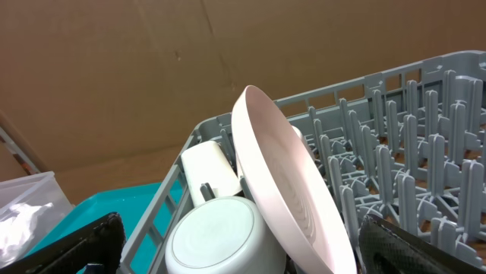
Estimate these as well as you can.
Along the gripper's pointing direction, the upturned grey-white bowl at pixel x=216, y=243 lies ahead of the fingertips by 80 millimeters.
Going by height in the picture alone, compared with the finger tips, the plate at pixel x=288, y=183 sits higher.
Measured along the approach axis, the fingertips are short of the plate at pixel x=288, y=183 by 144 millimeters.
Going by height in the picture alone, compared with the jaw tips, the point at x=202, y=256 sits lower.
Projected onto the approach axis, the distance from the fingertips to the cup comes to 219 millimeters.
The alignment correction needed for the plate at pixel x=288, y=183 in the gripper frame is 50 millimeters right and 81 millimeters down.
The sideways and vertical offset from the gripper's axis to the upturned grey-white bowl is 21 millimeters left and 98 millimeters down.
